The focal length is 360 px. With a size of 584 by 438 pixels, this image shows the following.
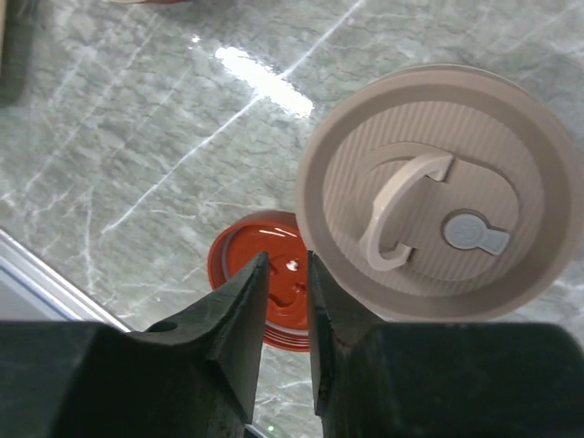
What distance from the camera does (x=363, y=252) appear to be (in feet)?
0.550

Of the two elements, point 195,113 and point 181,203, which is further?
point 181,203

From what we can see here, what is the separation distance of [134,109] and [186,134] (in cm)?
4.7

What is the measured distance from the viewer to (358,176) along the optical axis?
16.1cm

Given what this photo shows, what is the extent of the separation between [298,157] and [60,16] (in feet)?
0.653

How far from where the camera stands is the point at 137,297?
36.7 cm

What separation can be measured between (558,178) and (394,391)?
0.434ft

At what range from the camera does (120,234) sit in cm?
33.1

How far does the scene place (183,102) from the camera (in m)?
0.245

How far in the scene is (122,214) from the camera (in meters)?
0.319

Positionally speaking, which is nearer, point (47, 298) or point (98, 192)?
point (98, 192)

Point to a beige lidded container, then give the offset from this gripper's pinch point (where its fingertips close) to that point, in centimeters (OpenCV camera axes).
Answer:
(429, 191), offset (5.9, -2.9, -0.2)

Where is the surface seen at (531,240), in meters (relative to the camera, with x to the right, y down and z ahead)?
(0.094, 0.009, 0.143)

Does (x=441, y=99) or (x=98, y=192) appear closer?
(x=441, y=99)

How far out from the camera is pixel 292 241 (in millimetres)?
250

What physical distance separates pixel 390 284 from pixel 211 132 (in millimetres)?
157

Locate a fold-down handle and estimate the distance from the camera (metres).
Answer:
[384,206], 0.152 metres

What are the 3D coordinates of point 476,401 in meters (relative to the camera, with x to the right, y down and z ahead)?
(0.015, 0.015, 0.029)

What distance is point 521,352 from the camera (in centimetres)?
3.2
